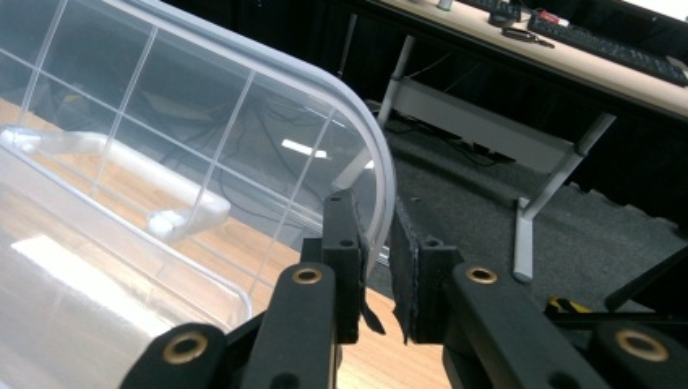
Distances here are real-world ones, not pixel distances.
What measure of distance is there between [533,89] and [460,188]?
0.564m

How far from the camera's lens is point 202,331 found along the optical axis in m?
0.057

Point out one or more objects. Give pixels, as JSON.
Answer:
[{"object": "lid handle", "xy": [161, 174]}]

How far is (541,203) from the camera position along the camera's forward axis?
4.801ft

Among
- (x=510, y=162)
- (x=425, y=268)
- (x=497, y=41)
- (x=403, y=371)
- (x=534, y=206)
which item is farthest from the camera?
(x=510, y=162)

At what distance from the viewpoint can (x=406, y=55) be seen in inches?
52.36

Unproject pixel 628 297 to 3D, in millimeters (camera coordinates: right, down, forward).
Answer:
(834, 297, 1018)

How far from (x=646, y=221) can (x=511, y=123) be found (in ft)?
3.488

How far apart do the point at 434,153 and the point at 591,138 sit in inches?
27.38

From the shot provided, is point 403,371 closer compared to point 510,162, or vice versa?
point 403,371

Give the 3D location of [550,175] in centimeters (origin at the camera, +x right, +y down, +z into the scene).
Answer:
(84.7, -8.1, 142.4)

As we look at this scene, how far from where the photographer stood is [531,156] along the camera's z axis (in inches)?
56.06

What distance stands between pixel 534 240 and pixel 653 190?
0.775m

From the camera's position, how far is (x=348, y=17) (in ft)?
5.724

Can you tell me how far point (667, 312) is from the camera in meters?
0.998

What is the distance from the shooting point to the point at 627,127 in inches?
62.31

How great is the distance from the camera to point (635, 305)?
1.097m

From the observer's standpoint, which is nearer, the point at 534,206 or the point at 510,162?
the point at 534,206
